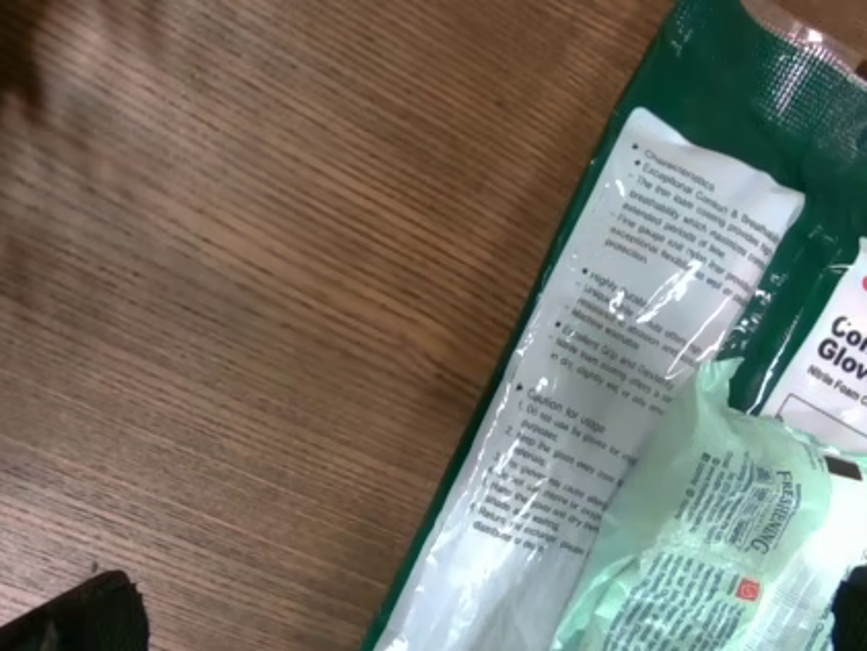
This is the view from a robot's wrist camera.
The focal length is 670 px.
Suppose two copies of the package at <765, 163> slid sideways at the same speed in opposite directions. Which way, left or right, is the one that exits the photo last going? left
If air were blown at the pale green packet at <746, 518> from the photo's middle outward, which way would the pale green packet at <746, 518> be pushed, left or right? right
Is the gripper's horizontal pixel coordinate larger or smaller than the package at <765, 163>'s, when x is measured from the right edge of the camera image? larger
